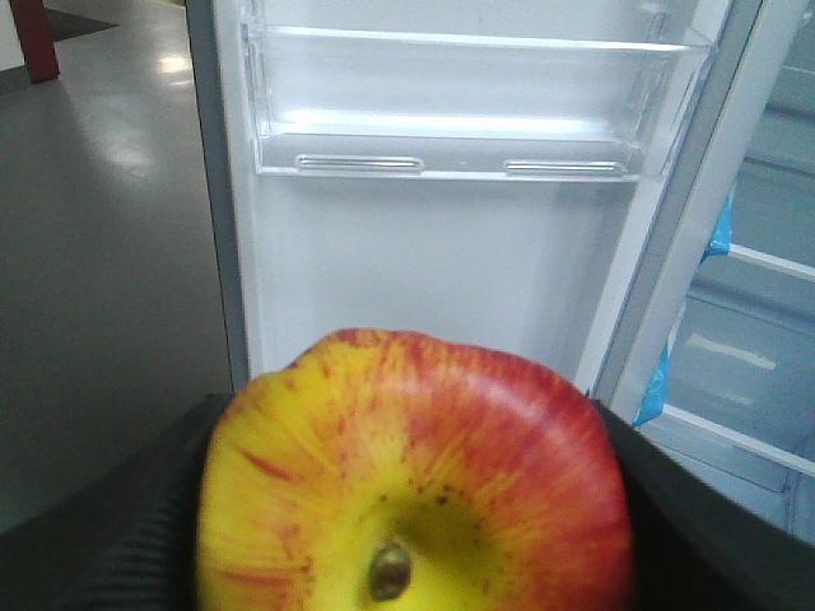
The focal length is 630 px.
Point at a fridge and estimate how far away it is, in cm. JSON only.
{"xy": [511, 177], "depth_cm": 41.1}
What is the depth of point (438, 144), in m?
0.434
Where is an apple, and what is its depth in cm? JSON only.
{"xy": [405, 470], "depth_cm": 8.5}
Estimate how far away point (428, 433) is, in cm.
8.6
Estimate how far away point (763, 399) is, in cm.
113.6
